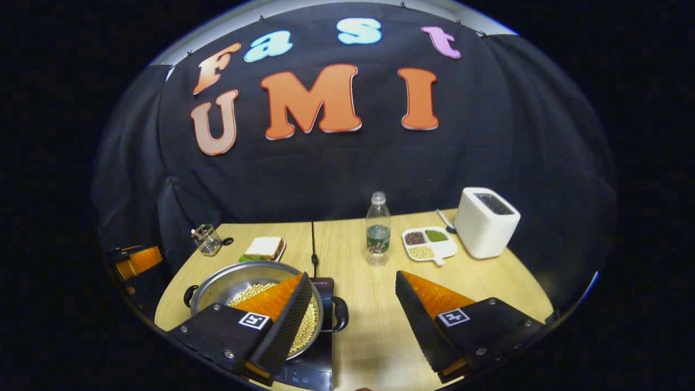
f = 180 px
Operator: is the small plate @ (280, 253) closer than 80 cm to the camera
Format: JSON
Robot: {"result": true}
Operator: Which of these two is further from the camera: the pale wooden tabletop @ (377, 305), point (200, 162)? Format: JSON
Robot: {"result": "point (200, 162)"}
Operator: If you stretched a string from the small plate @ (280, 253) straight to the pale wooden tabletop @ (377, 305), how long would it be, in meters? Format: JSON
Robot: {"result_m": 0.321}
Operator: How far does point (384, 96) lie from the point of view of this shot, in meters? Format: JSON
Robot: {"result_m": 0.545}
